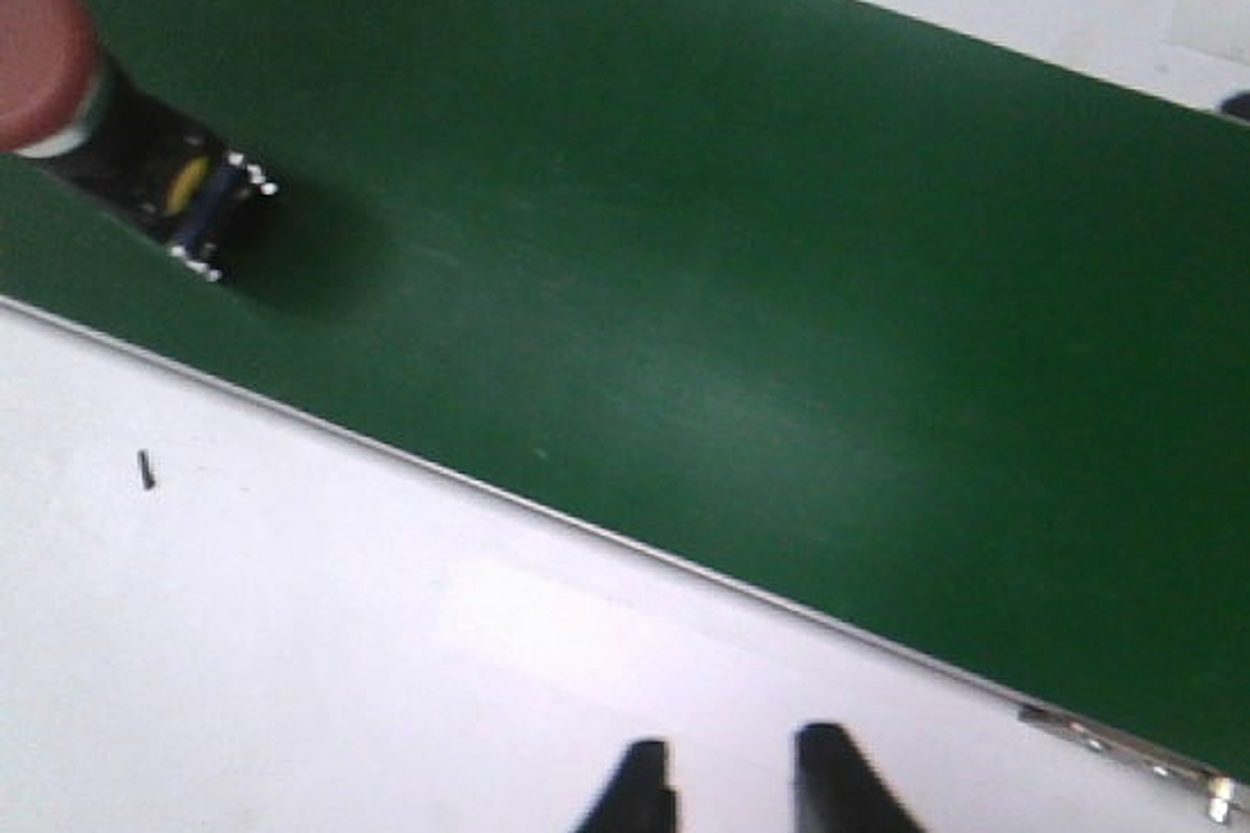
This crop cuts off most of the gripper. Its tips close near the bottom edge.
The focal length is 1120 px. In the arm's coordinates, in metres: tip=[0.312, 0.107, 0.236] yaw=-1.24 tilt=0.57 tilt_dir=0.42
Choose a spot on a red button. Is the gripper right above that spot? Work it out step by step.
Red button: at (49, 37)
Spot straight below the gripper: (787, 781)
Error right in the image ≈ -0.131 m
Error up in the image ≈ 0.141 m
Image right, in the arm's axes = (cos(yaw), sin(yaw)) = (cos(-1.24), sin(-1.24)) = (0.325, -0.946)
Image up, in the arm's axes = (-sin(yaw), cos(yaw)) = (0.946, 0.325)
Move = error right × image right + error up × image up = -0.131 × (0.325, -0.946) + 0.141 × (0.946, 0.325) = (0.091, 0.170) m
New position = tip + move = (0.312, 0.107) + (0.091, 0.170) = (0.403, 0.277) m
Distance to move = √(0.091² + 0.170²) = 0.193 m
Lined up (within 0.02 m)? 0.193 ≥ 0.02, so no
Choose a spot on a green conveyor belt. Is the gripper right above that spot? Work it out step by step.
Green conveyor belt: at (1049, 374)
Spot straight below the gripper: (787, 781)
Error right in the image ≈ 0.065 m
Error up in the image ≈ 0.094 m
Image right, in the arm's axes = (cos(yaw), sin(yaw)) = (cos(-1.24), sin(-1.24)) = (0.325, -0.946)
Image up, in the arm's axes = (-sin(yaw), cos(yaw)) = (0.946, 0.325)
Move = error right × image right + error up × image up = 0.065 × (0.325, -0.946) + 0.094 × (0.946, 0.325) = (0.110, -0.031) m
New position = tip + move = (0.312, 0.107) + (0.110, -0.031) = (0.422, 0.076) m
Distance to move = √(0.110² + (-0.031)²) = 0.114 m
Lined up (within 0.02 m)? 0.114 ≥ 0.02, so no
